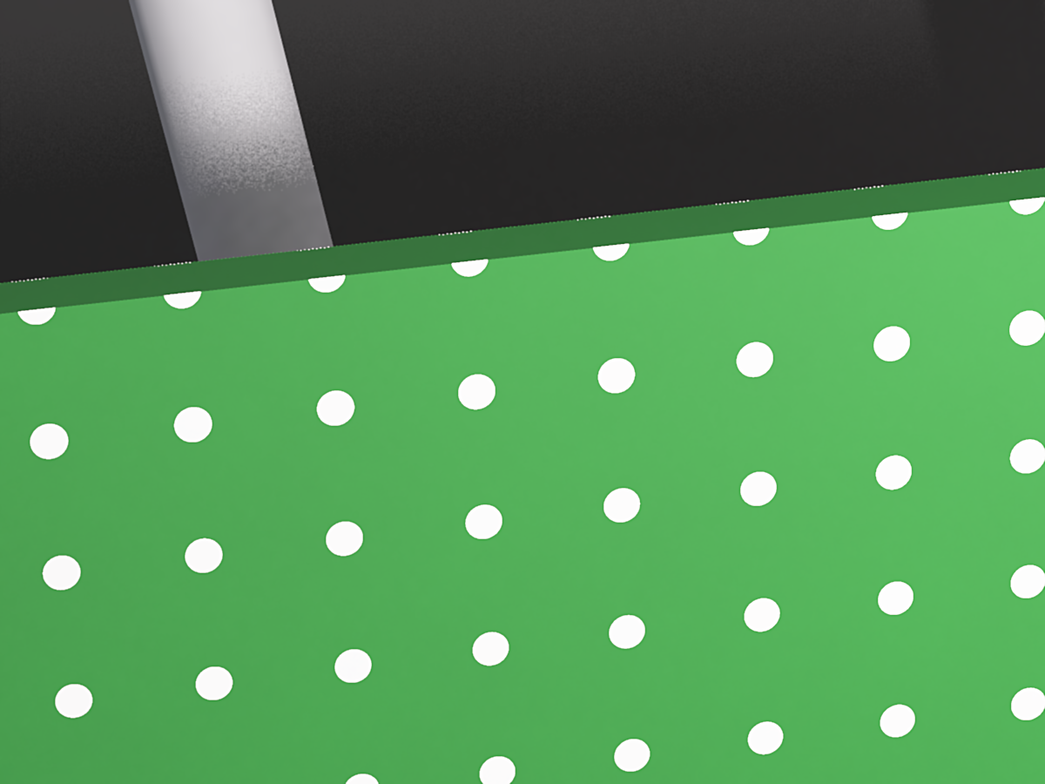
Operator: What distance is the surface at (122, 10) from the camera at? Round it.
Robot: 2.5 m.
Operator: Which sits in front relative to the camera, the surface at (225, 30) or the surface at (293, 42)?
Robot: The surface at (225, 30).
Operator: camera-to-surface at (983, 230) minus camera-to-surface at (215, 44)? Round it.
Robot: -0.8 m.
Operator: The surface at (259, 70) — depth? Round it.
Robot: 1.9 m.
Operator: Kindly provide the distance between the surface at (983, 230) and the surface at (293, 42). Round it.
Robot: 1.5 m.
